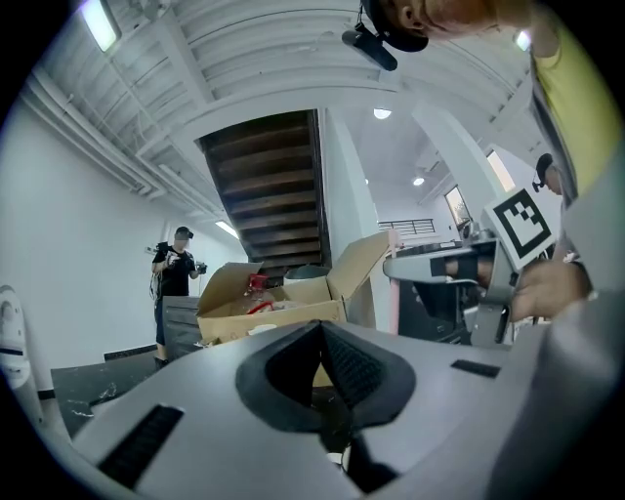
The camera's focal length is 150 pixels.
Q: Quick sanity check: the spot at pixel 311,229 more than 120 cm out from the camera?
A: Yes
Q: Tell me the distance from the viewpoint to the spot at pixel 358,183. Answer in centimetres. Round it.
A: About 79 cm
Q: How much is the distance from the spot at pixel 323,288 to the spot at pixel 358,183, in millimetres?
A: About 686 mm
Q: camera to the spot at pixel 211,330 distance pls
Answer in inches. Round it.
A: About 16 in
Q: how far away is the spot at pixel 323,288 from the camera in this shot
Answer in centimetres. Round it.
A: About 94 cm
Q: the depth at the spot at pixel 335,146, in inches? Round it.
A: About 41 in
